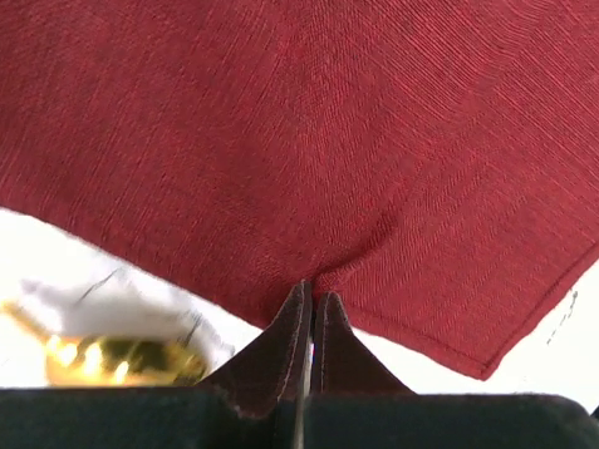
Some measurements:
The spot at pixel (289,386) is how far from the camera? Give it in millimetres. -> Roughly 78 millimetres from the viewpoint.
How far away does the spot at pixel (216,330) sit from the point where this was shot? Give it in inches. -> Depth: 6.7 inches.
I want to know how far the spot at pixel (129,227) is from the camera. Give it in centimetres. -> About 14.7 centimetres from the camera.
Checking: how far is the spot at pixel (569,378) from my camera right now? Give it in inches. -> Its depth is about 9.1 inches.
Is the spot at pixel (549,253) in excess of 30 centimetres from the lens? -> no
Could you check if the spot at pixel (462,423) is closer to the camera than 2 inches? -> yes
